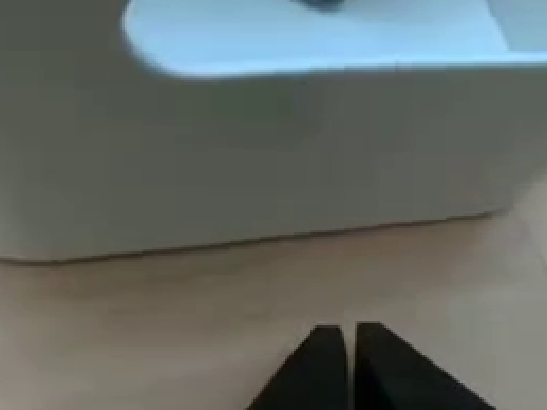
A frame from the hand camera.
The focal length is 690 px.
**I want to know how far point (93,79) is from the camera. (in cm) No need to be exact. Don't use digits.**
Seven centimetres.

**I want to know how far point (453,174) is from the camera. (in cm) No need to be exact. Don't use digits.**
Eleven centimetres.

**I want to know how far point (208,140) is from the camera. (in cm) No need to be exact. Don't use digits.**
Nine centimetres.

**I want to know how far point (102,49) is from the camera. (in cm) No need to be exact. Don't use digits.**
Seven centimetres.

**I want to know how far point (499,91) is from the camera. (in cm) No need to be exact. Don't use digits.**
Nine centimetres.

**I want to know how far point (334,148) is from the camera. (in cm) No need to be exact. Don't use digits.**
Nine centimetres.

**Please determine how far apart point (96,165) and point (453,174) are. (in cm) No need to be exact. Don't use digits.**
Six centimetres.

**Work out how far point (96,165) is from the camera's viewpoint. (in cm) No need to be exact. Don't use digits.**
Nine centimetres.

